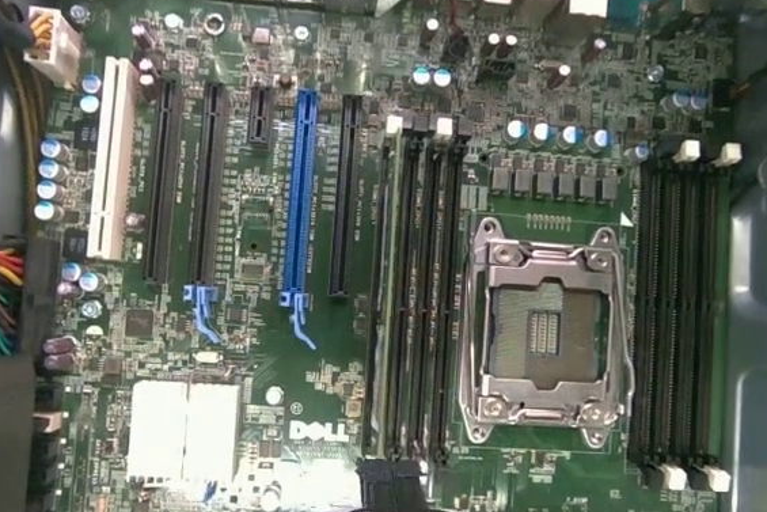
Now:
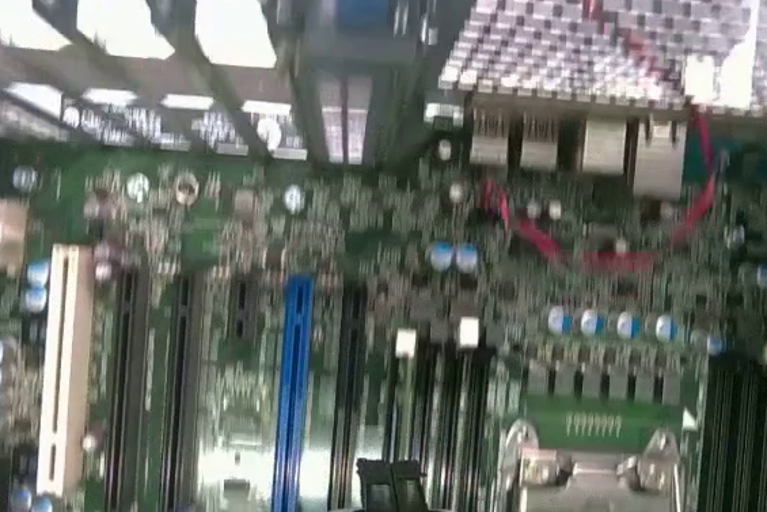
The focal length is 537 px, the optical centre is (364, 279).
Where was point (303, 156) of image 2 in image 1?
[310, 0]
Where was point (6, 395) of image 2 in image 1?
[59, 188]
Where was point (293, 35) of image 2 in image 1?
out of view
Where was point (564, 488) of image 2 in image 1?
[525, 267]
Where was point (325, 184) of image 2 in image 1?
[327, 25]
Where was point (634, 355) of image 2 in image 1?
[579, 164]
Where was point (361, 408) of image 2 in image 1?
[358, 202]
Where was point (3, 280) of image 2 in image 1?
[59, 96]
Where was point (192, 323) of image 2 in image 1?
[217, 131]
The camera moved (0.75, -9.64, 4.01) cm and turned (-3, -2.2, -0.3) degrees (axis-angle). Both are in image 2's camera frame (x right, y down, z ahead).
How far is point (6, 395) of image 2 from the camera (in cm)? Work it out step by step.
In image 1: (59, 188)
Lens distortion: small
With the camera's turn undone = (59, 188) rotated by (3, 2.2, 0.3) degrees = (83, 159)
Parallax in y = 159 − 395 = -236 px
Pixels from centre = 159 − 279 = -120 px
Depth = (focal length × move down − pixels from centre × move ahead) / parallax = (537 × (-9.64) − (-120) × 4.01) / (-236) = (-5176.68 − (-481.2)) / (-236) = -4695.48 / (-236) = 19.9 cm
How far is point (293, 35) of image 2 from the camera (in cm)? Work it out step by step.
In image 1: out of view, so can't triangulate
Estimated depth ≈ 9.5 cm
